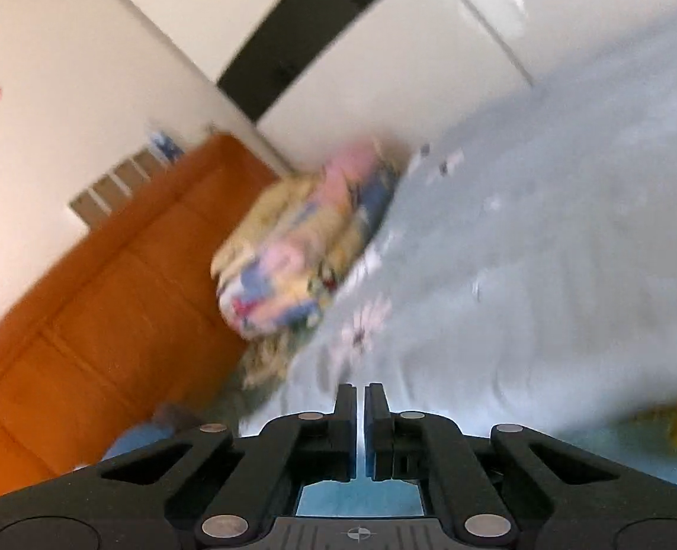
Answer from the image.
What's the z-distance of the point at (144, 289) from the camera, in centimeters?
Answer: Approximately 121.8 cm.
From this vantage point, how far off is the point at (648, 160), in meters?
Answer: Approximately 0.430 m.
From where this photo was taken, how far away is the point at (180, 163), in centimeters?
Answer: Approximately 150.9 cm.
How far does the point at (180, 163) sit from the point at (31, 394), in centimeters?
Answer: Approximately 94.9 cm.
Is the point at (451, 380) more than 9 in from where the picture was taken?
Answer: Yep.
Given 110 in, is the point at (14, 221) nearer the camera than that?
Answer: Yep.
